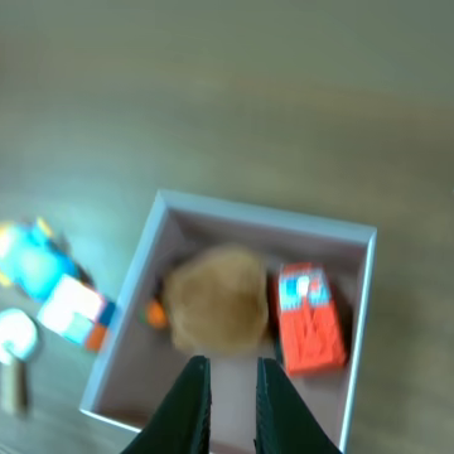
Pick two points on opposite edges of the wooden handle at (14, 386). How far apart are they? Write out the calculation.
Real size ≈ 5.6 cm
Edge pixels: (14, 357), (14, 415)
Size in pixels = 415 − 357 = 58 px
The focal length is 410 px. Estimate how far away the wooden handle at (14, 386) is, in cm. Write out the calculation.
Distance = focal length × real size ÷ size in pixels = 410 × 5.6 ÷ 58 = 39.6 cm
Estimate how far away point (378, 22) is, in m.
0.444
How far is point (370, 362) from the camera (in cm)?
37.4
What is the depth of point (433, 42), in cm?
44.5
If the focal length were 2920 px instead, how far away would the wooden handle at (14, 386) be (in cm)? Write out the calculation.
Distance = focal length × real size ÷ size in pixels = 2920 × 5.6 ÷ 58 = 281.9 cm
